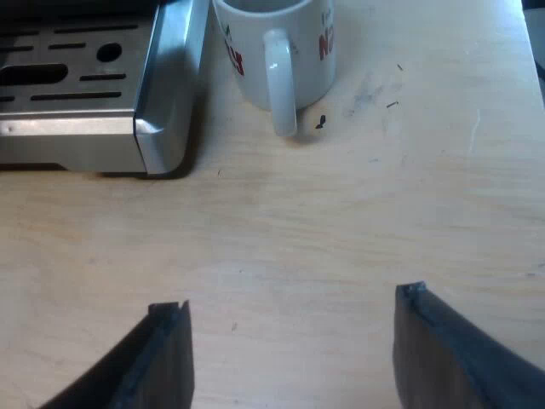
If you measured straight from the mug near x=277, y=51 to the wooden table near x=341, y=222 with a ruler, what would you get (inches)? Answer in JSON. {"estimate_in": 5}
How far does the camera sit from the spot at x=34, y=173 (inches)? Answer in JSON. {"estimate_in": 16}
Depth to the wooden table near x=341, y=222, please. Give it in inches. Answer in JSON. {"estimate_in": 14}
Kindly provide the distance between the spot at x=369, y=233 and the spot at x=34, y=173. Give it in inches. Answer in JSON. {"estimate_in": 10}
Is the mug near x=277, y=51 at less than 7 inches from the camera? Answer in JSON. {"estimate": false}
How far from the camera would you say the spot at x=251, y=64 is (inches)? Answer in JSON. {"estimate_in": 14}
Depth of the spot at x=369, y=233 from the viewer (inches)? Answer in JSON. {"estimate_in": 14}
